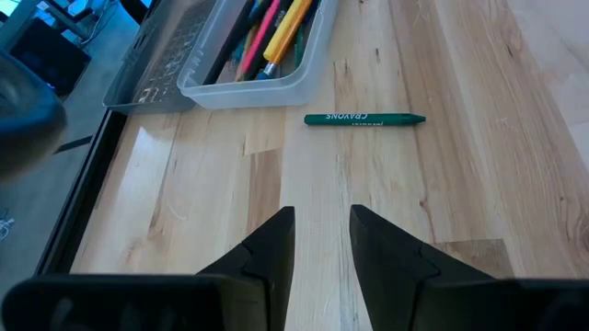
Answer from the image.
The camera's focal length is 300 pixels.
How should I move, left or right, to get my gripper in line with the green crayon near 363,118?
Right!
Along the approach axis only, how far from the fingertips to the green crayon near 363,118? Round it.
5 inches forward.
